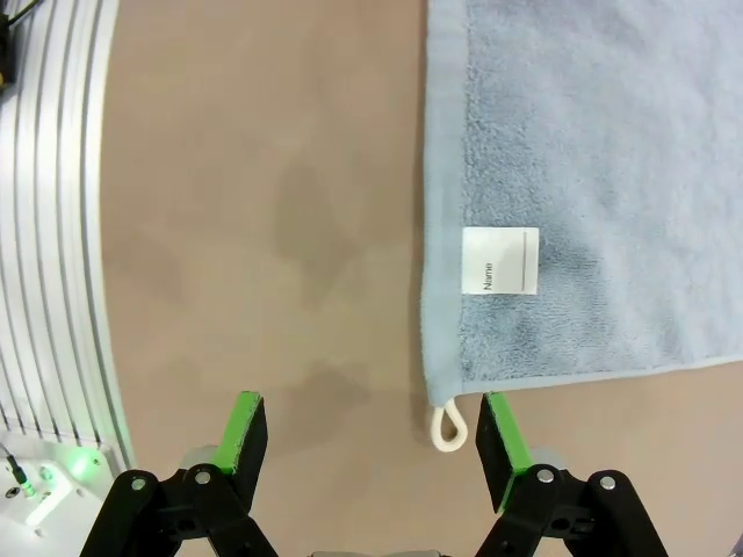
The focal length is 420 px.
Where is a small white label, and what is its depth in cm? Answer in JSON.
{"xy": [499, 255], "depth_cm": 18.5}
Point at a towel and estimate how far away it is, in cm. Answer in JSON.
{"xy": [584, 118], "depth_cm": 17.3}
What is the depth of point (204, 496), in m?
0.085
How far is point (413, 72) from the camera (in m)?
0.166
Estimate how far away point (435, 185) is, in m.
0.177
